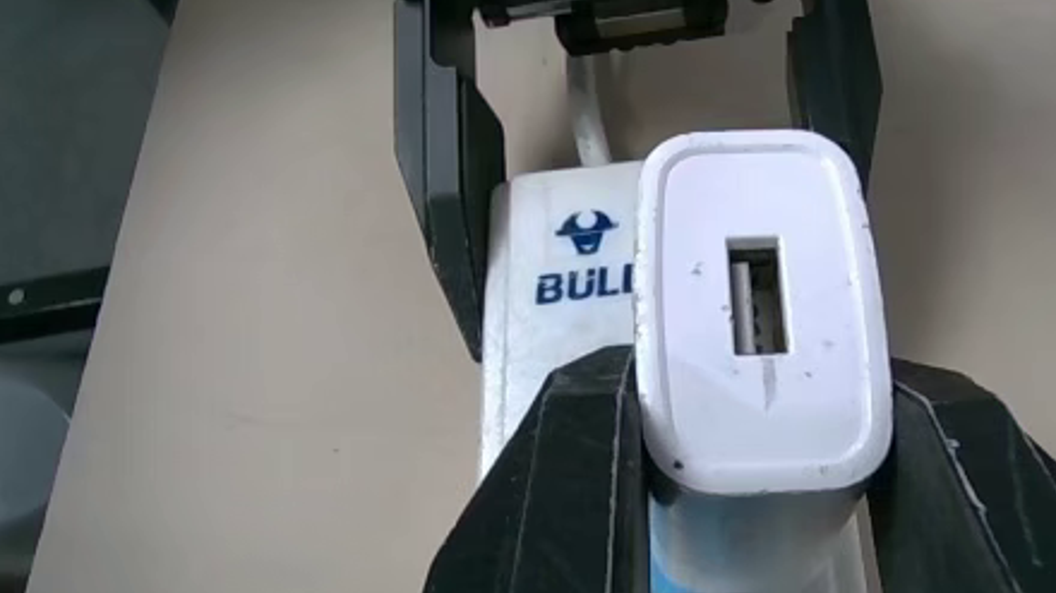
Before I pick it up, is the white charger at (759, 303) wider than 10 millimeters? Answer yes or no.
yes
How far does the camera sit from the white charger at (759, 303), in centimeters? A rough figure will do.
9 centimeters
